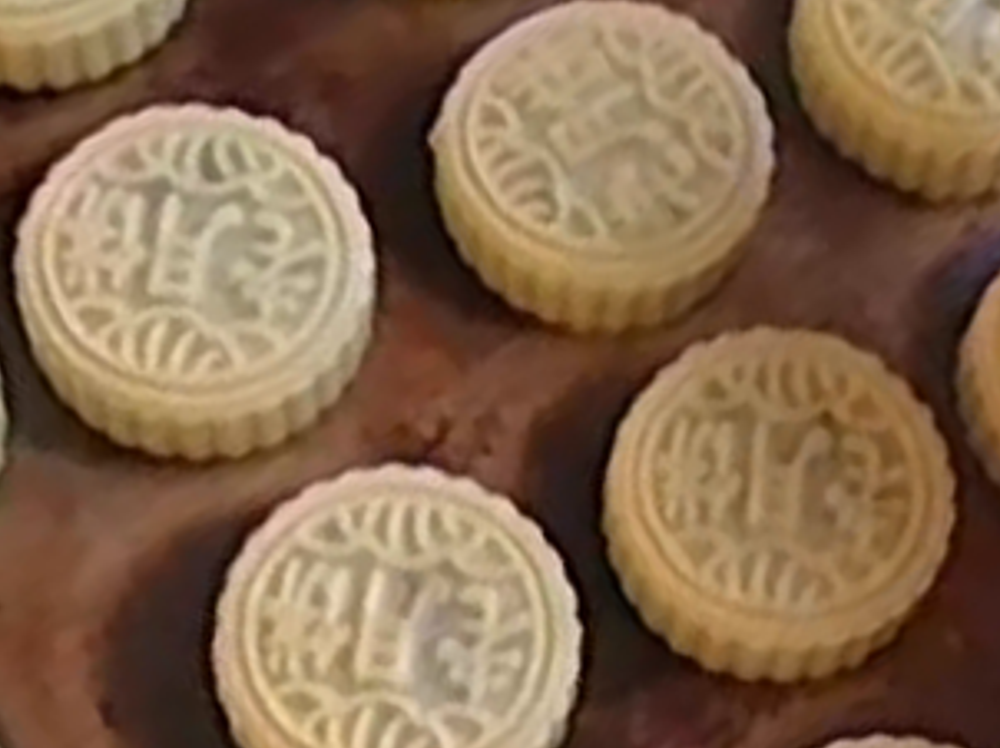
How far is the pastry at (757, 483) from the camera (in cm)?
51.1
